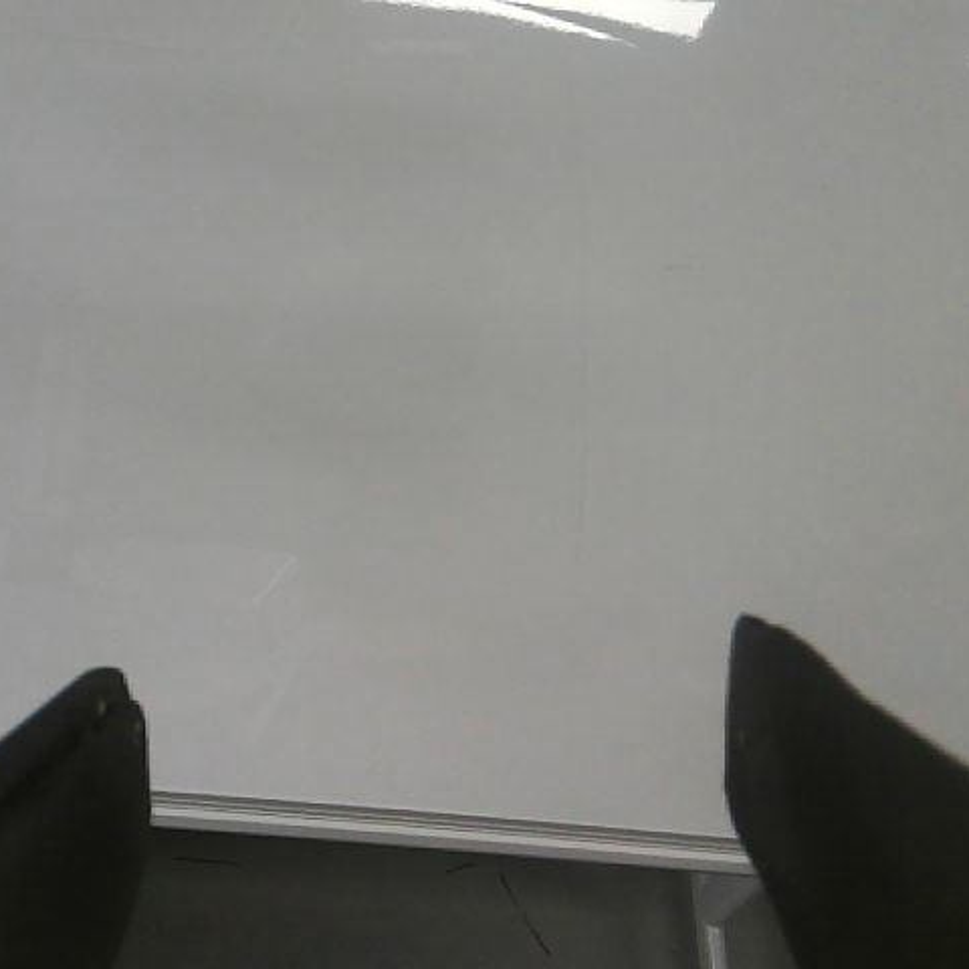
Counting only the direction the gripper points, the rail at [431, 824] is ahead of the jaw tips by 26 centimeters.
